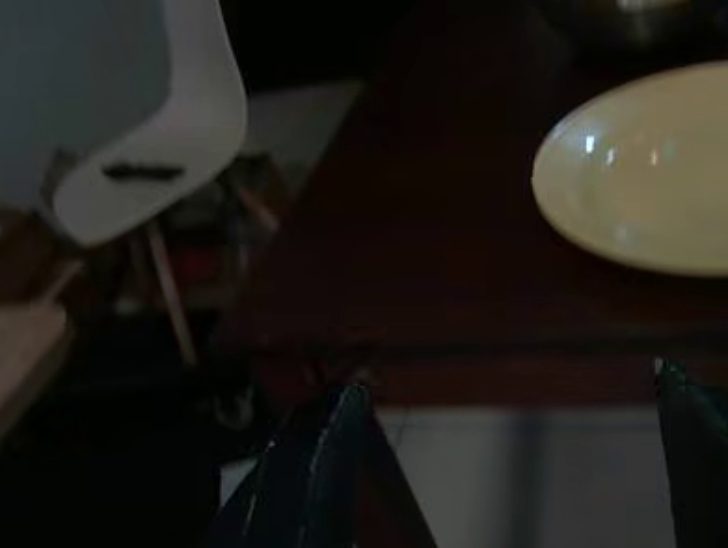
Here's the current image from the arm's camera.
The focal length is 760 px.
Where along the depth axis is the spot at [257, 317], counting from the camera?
It's roughly 41.9 cm from the lens.
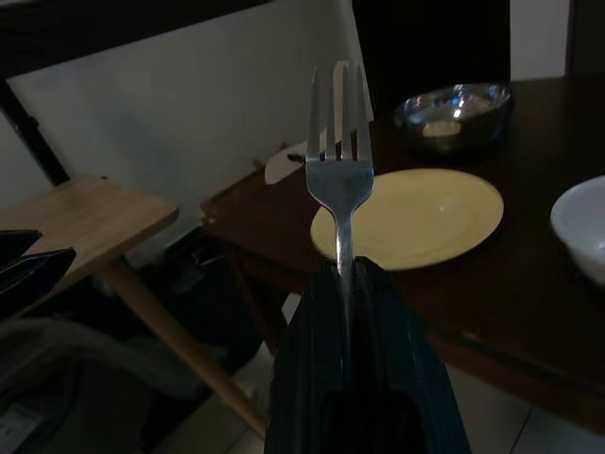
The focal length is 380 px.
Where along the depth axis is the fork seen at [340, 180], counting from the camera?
It's roughly 12.4 cm from the lens.
